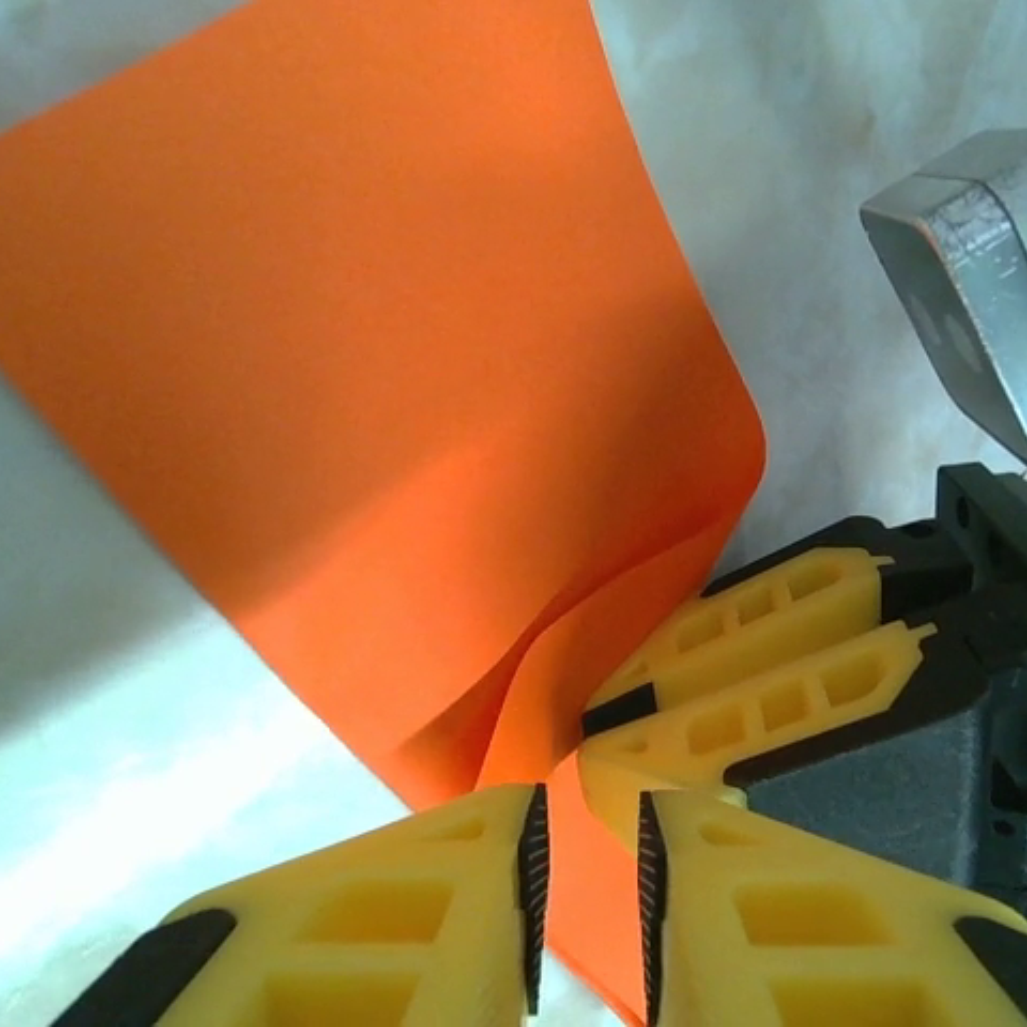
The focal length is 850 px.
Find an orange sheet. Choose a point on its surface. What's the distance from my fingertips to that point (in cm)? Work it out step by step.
Where the fingertips would meet: at (596, 827), depth: about 9.4 cm
Orange sheet: at (334, 279), depth: about 11.2 cm
Forward = object depth - fingertip depth = 11.2 - 9.4 = 1.8 cm
Right of the fingertips: about -3.5 cm
Down from the fingertips: about -6.6 cm
Distance = sqrt(forward^2 + right^2 + down^2) = sqrt(1.8^2 + (-3.5)^2 + (-6.6)^2) = 7.7 cm
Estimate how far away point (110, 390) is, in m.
0.097
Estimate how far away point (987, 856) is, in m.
0.128
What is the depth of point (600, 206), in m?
0.141
